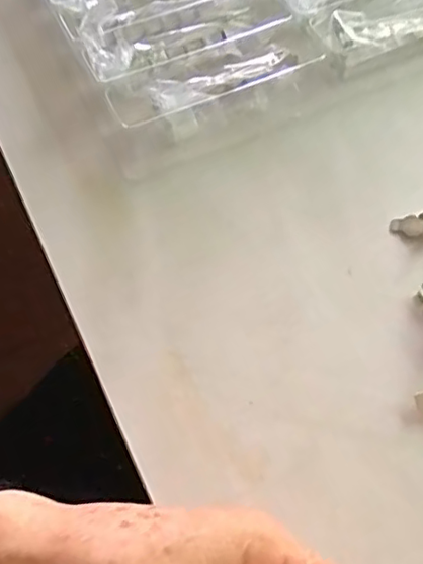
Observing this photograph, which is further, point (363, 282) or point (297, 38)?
point (297, 38)

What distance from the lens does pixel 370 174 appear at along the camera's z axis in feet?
1.350

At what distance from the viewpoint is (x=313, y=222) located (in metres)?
0.398

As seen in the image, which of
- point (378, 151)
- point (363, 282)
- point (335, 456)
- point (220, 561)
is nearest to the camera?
point (220, 561)

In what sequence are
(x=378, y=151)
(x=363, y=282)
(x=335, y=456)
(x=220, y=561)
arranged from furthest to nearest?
(x=378, y=151) > (x=363, y=282) > (x=335, y=456) > (x=220, y=561)

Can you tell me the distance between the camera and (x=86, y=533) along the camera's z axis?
0.219 meters

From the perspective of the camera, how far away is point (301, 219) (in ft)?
1.310

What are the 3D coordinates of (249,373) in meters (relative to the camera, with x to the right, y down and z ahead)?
(0.022, 0.053, 0.343)

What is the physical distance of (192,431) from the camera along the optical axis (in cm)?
33.1

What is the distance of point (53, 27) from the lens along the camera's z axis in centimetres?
51.7

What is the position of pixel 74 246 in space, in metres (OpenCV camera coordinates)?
(-0.090, -0.024, 0.403)

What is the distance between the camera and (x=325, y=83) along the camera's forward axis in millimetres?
451

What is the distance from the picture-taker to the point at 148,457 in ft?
1.071

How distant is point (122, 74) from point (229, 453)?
0.890 ft

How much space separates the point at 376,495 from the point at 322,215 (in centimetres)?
18.5

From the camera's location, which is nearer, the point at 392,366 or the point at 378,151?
the point at 392,366

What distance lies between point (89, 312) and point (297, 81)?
0.236 metres

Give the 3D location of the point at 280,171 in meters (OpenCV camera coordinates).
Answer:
(0.050, -0.079, 0.419)

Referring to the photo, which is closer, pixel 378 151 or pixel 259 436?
pixel 259 436

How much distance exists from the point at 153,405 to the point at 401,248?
0.184 m

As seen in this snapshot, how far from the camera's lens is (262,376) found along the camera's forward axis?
34.1 cm

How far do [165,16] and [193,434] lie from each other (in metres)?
0.324

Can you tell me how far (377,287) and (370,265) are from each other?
17 millimetres
